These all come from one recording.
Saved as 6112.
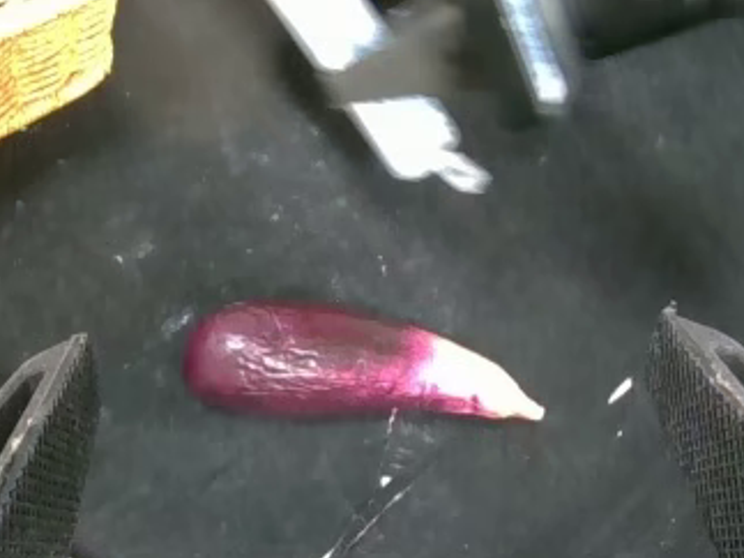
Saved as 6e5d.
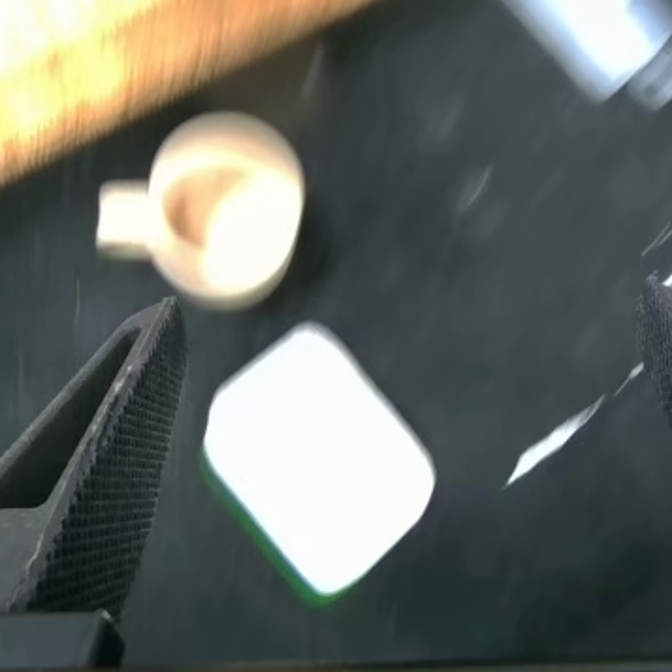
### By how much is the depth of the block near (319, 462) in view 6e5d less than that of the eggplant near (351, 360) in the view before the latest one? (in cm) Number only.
6.4

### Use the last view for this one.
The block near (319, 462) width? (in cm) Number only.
9.1

